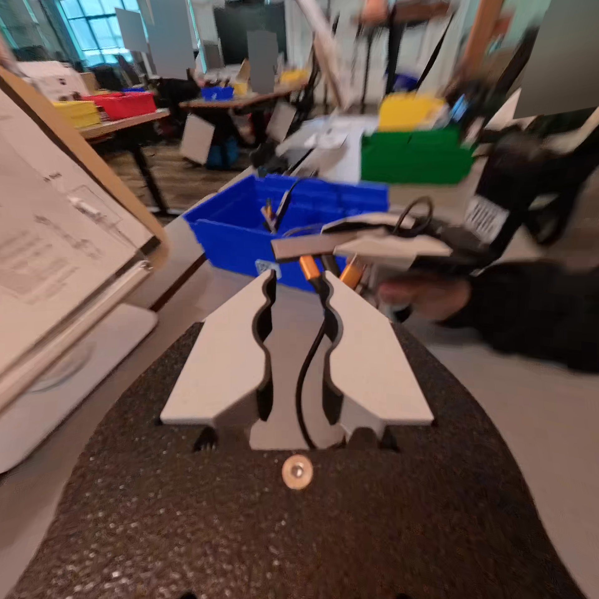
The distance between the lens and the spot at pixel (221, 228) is 15 inches.
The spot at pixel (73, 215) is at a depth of 10 inches.
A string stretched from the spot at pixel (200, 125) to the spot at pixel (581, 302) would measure 141 inches.
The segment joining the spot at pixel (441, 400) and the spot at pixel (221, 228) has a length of 15 inches.
